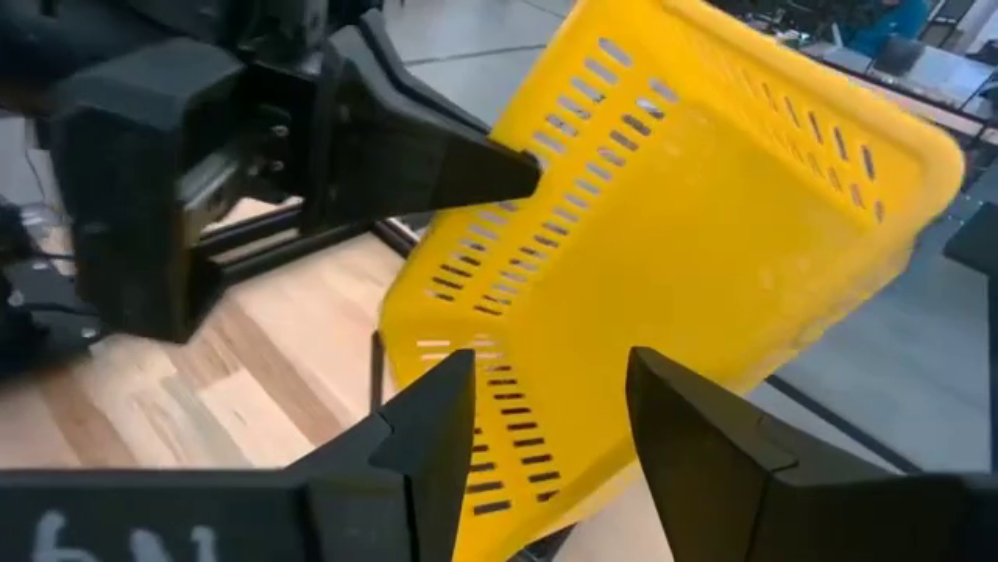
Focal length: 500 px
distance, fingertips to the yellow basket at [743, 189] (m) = 0.099
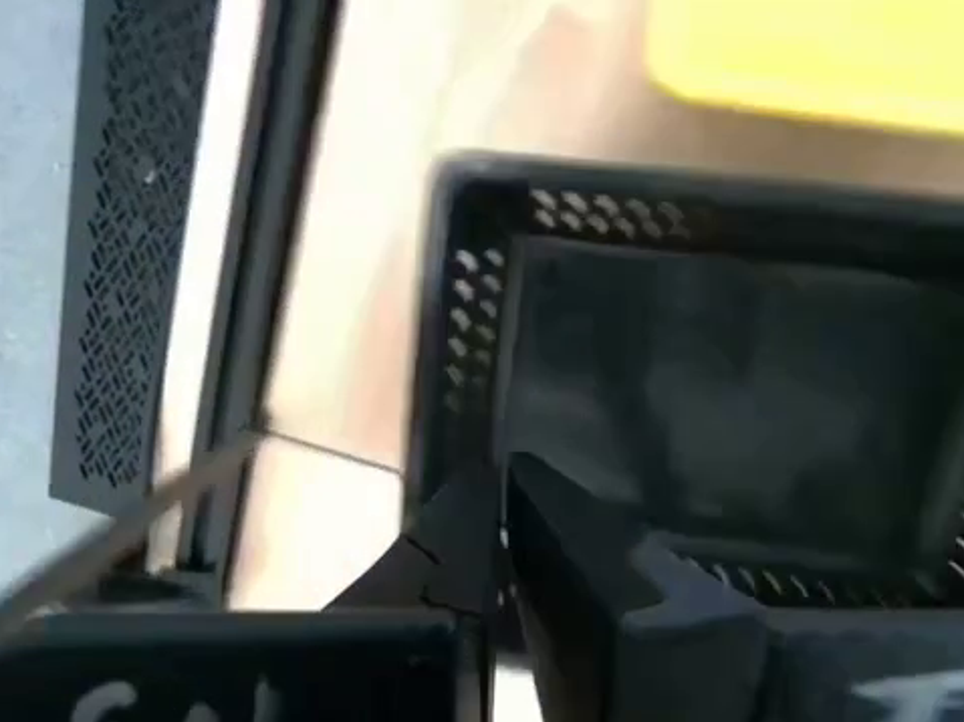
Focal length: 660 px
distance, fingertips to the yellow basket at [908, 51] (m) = 0.188
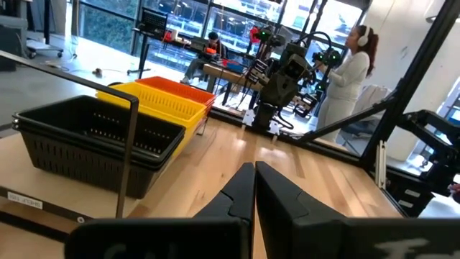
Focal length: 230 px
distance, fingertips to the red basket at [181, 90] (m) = 0.420
